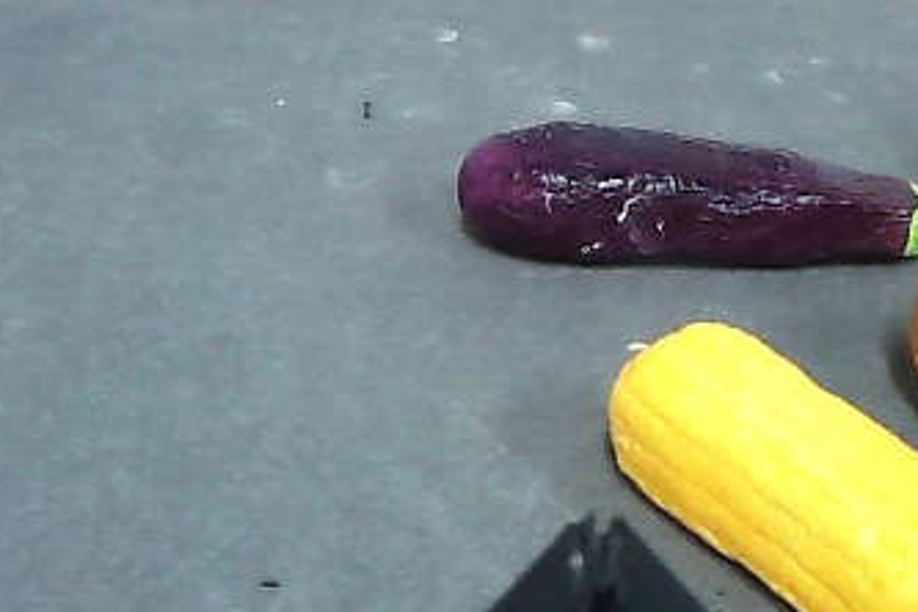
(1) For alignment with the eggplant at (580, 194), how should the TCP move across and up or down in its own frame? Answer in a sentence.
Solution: Go 0.2 inches to the left and 1.1 inches down.
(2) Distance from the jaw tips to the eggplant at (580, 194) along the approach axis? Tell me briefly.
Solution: Roughly 10.0 inches ahead of the tips.
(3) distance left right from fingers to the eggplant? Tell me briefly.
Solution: 0.2 inches to the left.
